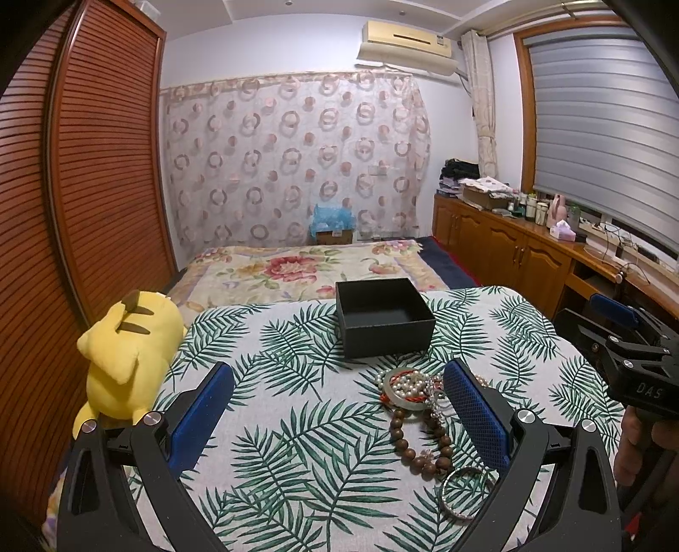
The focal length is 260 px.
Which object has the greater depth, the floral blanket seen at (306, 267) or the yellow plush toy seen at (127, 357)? the floral blanket
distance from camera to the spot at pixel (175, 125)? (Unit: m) 1.56 m
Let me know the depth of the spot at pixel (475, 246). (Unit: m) 1.78 m
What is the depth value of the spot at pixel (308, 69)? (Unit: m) 1.59 m
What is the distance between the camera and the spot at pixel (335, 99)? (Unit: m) 1.75 m
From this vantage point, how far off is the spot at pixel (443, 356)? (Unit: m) 0.35 m
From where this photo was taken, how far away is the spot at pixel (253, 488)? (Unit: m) 0.19 m
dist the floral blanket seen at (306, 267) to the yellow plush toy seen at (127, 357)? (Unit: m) 0.98 m
